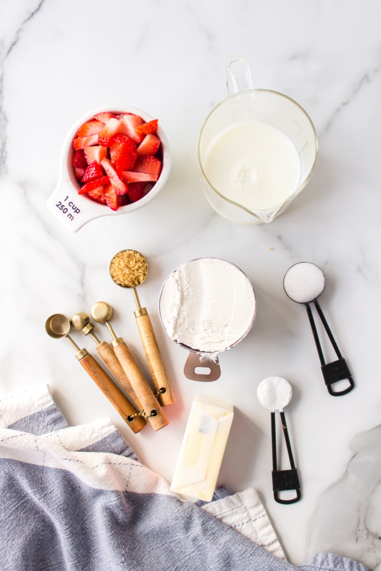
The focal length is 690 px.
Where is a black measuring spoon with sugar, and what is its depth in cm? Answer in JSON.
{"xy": [306, 294], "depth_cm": 58.1}
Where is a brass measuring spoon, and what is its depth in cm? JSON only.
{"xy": [130, 279], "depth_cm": 59.7}
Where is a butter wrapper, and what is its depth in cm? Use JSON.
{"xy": [202, 448], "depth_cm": 57.5}
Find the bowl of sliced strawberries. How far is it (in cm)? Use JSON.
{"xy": [109, 165], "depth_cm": 53.3}
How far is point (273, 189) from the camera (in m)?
0.557
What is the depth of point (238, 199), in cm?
56.2
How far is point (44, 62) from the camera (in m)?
0.611
